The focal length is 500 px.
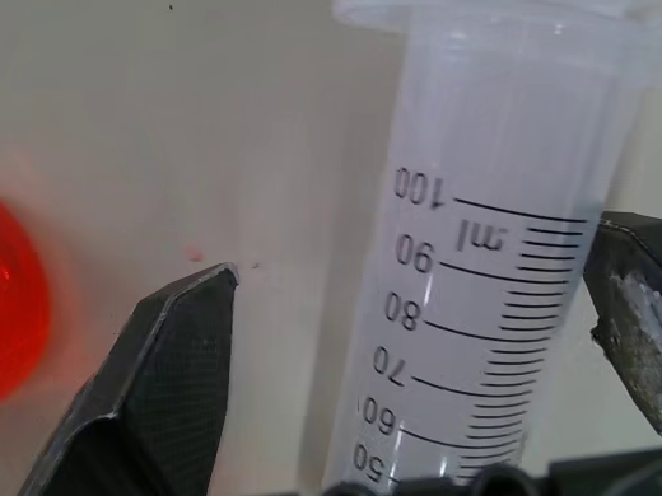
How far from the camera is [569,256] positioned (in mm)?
77

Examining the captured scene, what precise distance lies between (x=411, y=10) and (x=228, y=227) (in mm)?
60

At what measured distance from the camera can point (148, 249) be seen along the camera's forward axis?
4.53 inches

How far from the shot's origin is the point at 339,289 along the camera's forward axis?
0.114m

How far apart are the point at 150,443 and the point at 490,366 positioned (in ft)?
0.171

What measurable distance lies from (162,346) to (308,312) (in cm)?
4.7

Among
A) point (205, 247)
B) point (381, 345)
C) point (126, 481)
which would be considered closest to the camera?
point (126, 481)

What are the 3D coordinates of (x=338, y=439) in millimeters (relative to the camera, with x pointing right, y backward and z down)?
(1, -99, 37)

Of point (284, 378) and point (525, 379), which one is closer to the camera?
point (525, 379)

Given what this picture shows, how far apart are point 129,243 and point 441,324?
0.240 ft

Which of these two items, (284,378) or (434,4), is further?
(284,378)

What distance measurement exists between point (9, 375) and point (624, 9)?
144 millimetres

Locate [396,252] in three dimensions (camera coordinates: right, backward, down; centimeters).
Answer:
(1.1, -8.1, 0.1)

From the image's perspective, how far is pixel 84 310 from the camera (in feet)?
0.392

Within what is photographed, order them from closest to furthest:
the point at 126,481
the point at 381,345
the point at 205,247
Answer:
the point at 126,481 < the point at 381,345 < the point at 205,247

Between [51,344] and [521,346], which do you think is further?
[51,344]

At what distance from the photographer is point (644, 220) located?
0.078m

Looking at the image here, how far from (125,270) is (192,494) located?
0.060 metres

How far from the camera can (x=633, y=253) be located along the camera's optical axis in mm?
74

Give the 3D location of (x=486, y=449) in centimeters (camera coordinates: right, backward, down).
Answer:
(2.8, -8.9, 3.6)

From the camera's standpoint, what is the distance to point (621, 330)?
7.9cm

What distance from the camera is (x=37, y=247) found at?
118mm

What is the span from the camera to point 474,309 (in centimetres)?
7.9
